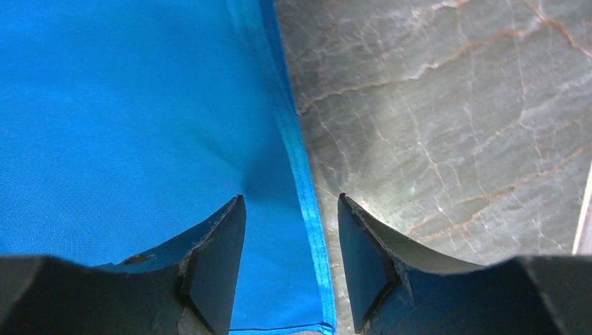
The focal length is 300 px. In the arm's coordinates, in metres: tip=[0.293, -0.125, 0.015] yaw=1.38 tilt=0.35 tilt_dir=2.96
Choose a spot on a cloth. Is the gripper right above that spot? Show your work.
Cloth: pixel (126, 105)
Where the gripper would land: (291, 194)
Gap right in the image ≈ -0.071 m
Gap up in the image ≈ 0.048 m
Image right, in the arm's axes = (cos(yaw), sin(yaw)) = (cos(1.38), sin(1.38)) = (0.190, 0.982)
Image up, in the arm's axes = (-sin(yaw), cos(yaw)) = (-0.982, 0.190)
Move = gap right * image right + gap up * image up = -0.071 * (0.190, 0.982) + 0.048 * (-0.982, 0.190) = (-0.061, -0.061) m
New position = tip + move = (0.293, -0.125) + (-0.061, -0.061) = (0.232, -0.186) m
Distance to move = sqrt((-0.061)^2 + (-0.061)^2) = 0.086 m
Lined up (within 0.02 m)? 0.086 >= 0.02, so no
